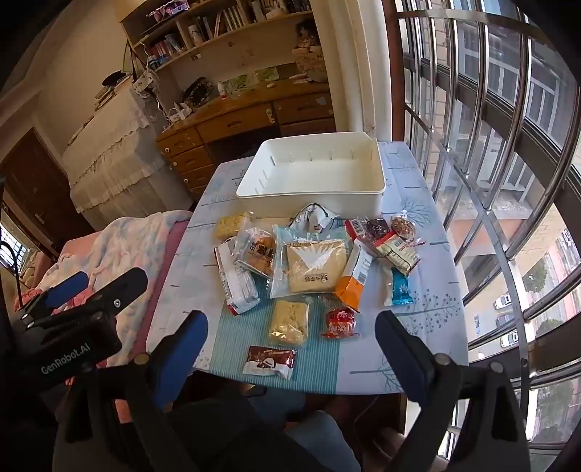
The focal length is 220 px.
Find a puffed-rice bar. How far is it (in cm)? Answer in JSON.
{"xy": [288, 321], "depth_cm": 35.3}
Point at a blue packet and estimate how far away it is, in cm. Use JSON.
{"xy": [399, 290], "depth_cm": 33.2}
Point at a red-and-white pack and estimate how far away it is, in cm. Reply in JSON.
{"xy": [236, 281], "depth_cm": 40.9}
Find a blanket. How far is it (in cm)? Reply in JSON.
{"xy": [120, 247], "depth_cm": 87.0}
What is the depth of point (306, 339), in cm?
34.5
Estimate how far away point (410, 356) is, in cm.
7.7
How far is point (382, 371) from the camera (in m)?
0.287
